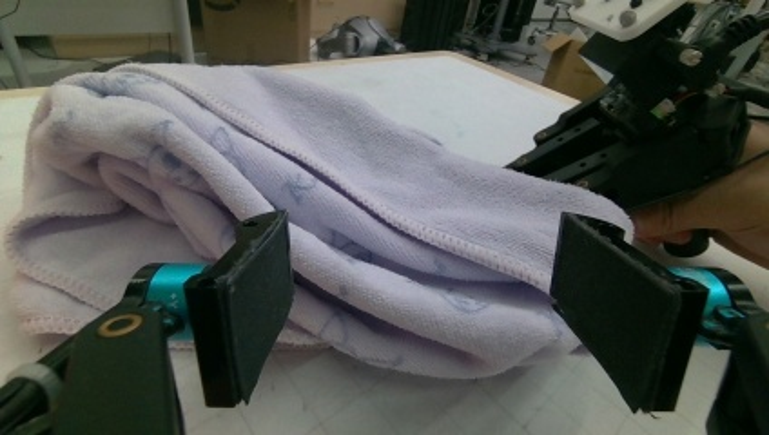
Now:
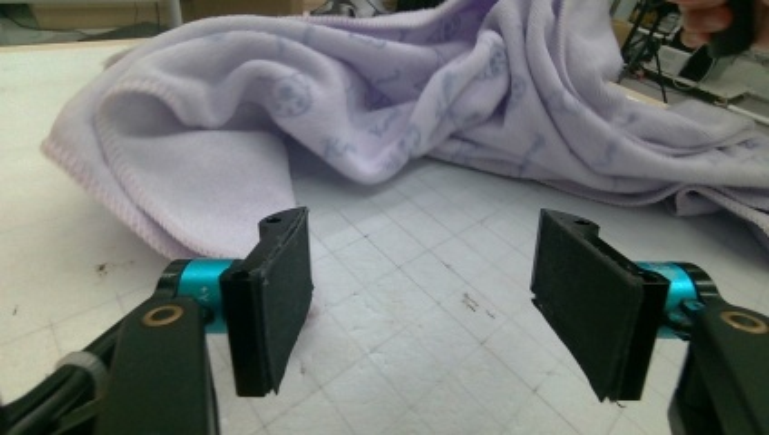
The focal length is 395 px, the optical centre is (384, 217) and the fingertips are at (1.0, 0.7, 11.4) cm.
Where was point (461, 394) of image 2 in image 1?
[453, 429]
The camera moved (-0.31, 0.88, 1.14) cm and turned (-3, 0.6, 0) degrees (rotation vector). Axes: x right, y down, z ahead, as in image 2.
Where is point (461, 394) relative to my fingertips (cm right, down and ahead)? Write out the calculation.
Same point in image 1: (453, 429)
Lens distortion: small
With the camera's turn undone = (453, 429) rotated by (3, -0.6, 0) degrees = (447, 403)
Parallax in x = 447 - 461 = -14 px
Pixels from centre = 447 - 384 = 63 px
Depth = (focal length * move right - pixels from centre * move ahead) / parallax = (395 * (-0.31) - 63 * 1.14) / (-14) = (-122.45 - 71.82) / (-14) = -194.27 / (-14) = 13.9 cm
Right of the camera = (x - centre x) * depth / focal length = (461 - 384) * 13.9 / 395 = 2.7 cm
Down from the camera = (y - centre y) * depth / focal length = (394 - 217) * 13.9 / 395 = 6.2 cm
From the fingertips = (right, down, depth) - fingertips = (2.7, 6.2, 13.9) - (1.0, 0.7, 11.4) = (1.7, 5.5, 2.5) cm
If I closed now, would that point be between the fingertips? no
